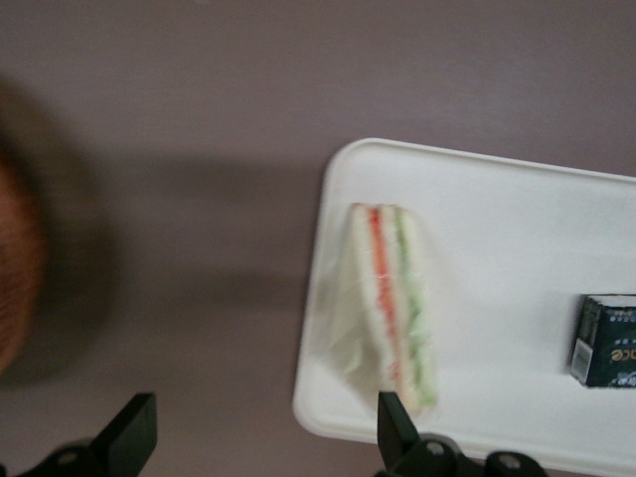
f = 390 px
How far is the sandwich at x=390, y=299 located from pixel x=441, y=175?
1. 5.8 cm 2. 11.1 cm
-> 2
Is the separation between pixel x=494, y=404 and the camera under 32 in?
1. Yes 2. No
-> 1
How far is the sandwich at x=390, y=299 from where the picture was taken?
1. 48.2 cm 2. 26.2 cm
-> 2
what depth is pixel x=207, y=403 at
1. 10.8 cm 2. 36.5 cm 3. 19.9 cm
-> 2
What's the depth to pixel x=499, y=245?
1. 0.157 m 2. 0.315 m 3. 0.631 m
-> 2
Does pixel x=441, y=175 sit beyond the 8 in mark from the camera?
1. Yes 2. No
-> 1
